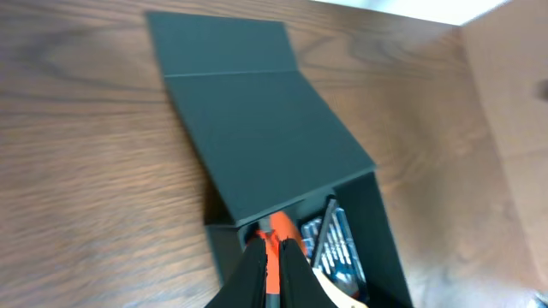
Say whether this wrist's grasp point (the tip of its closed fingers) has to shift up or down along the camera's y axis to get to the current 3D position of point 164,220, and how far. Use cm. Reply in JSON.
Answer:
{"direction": "down", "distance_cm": 3.1}

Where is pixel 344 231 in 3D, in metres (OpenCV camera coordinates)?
(0.096, 0.108, 0.388)

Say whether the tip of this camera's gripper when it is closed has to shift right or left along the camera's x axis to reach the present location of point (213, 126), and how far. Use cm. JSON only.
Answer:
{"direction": "left", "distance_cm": 6.2}

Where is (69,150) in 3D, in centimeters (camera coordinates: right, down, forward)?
(-18.1, -0.4, 24.2)

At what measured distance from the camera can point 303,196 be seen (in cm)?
27.0

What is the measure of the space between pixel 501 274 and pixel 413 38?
60.8 centimetres

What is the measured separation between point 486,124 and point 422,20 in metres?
0.367

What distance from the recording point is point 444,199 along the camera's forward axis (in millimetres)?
584

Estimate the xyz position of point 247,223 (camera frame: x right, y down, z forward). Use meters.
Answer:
(-0.024, 0.059, 0.235)

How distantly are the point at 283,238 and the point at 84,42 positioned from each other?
286mm

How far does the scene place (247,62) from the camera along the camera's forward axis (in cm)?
36.6

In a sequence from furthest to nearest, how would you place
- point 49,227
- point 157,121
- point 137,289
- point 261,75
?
point 261,75, point 157,121, point 137,289, point 49,227

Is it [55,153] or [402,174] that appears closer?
[55,153]

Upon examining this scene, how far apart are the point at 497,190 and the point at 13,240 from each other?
0.972 meters

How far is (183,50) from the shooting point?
1.047 feet

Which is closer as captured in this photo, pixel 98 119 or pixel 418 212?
pixel 98 119

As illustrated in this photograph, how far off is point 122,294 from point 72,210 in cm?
8.6

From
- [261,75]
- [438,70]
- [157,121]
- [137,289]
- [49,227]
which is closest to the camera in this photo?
[49,227]

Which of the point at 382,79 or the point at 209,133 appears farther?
the point at 382,79

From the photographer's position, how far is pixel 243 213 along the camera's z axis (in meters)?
0.233

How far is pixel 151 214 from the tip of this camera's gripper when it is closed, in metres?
0.212

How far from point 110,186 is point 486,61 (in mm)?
976

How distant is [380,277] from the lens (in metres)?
0.363

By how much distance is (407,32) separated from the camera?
63.8 cm

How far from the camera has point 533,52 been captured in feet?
2.338

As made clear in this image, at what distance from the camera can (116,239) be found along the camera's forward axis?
0.249 meters

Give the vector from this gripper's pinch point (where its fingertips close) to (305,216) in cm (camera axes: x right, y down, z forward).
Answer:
(3.9, 4.7, 26.6)
